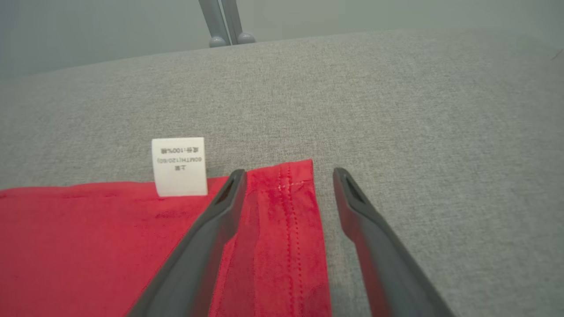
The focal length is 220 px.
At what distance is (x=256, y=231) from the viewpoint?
0.374 ft

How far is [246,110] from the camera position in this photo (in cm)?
17.0

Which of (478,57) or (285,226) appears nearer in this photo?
(285,226)

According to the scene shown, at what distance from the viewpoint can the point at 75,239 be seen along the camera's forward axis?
4.62 inches

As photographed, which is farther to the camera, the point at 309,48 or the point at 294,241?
the point at 309,48

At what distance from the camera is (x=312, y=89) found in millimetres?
181

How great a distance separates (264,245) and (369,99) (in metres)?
0.133

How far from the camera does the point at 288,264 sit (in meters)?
0.103

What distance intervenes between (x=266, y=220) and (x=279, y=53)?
17.4 centimetres

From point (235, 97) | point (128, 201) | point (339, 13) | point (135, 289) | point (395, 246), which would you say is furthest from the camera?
point (339, 13)

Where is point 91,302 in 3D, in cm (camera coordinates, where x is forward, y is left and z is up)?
(9.9, 9.1, -7.0)

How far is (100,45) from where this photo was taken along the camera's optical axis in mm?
497

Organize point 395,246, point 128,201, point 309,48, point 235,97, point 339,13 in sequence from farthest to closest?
point 339,13 → point 309,48 → point 235,97 → point 128,201 → point 395,246

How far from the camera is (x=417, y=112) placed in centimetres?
15.9

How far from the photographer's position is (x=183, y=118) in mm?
168

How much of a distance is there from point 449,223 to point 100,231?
19.1 centimetres

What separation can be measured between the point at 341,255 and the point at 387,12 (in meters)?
0.568

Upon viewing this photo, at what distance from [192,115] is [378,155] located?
0.454 feet

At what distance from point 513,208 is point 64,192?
0.270 m

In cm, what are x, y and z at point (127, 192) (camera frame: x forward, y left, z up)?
(13.1, 9.4, -2.2)

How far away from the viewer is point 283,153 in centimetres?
14.4

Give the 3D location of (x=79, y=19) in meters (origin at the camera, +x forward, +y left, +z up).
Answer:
(0.447, 0.441, 0.300)

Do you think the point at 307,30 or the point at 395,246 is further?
the point at 307,30
